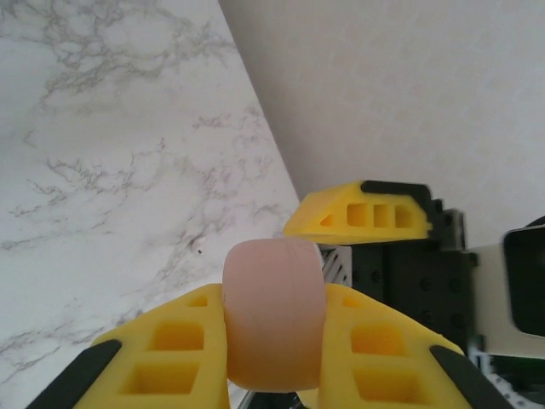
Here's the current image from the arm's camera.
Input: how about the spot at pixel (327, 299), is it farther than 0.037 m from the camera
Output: Yes.
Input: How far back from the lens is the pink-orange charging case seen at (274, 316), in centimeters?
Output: 7.7 cm.
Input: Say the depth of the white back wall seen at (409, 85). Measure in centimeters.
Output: 58.3 cm.
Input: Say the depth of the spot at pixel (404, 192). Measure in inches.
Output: 6.0 in.
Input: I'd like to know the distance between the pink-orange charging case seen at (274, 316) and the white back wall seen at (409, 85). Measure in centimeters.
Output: 60.8 cm.
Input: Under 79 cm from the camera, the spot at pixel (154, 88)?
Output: Yes.
